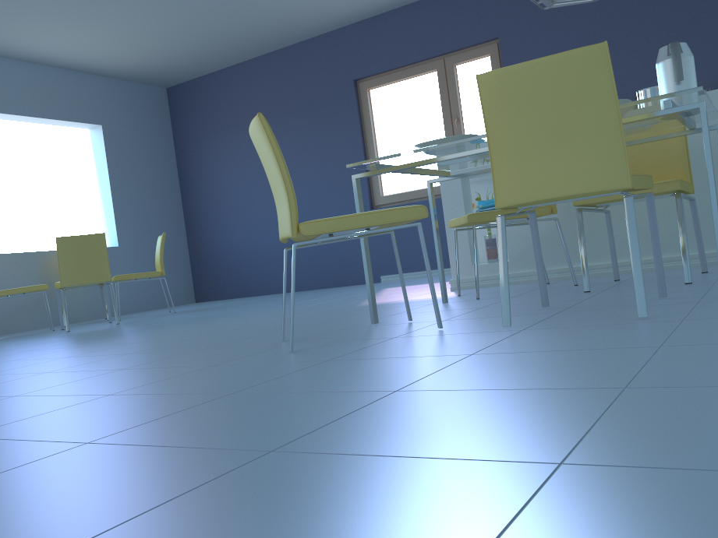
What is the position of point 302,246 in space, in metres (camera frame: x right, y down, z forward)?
(-0.19, -0.08, 2.34)

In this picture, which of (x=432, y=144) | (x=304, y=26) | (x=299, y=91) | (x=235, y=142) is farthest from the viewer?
(x=235, y=142)

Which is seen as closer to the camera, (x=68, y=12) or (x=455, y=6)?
(x=68, y=12)

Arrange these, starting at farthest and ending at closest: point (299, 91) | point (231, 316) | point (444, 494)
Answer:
point (299, 91)
point (231, 316)
point (444, 494)

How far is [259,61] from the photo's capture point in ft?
23.8

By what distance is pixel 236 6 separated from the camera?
5.84m

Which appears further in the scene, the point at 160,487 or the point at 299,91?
the point at 299,91

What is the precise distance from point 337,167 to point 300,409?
582cm

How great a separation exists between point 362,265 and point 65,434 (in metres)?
5.61

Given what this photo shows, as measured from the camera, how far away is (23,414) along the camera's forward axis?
1.51 metres

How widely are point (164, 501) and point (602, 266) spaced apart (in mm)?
3068

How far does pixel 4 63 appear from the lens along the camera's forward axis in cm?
631

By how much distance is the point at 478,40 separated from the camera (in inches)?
236

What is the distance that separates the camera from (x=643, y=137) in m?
2.91

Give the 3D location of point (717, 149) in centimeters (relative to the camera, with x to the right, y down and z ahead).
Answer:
(164, -55, 318)

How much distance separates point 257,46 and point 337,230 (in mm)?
5431

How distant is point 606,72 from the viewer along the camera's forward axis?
5.70 feet

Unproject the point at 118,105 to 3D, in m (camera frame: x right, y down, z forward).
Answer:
(-2.56, -1.74, 7.37)

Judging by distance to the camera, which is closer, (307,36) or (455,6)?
(455,6)

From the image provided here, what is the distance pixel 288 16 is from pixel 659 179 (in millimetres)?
4299

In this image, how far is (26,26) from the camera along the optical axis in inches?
224

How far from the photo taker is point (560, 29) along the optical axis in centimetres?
563

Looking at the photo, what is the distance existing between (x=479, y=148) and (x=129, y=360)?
1.39m
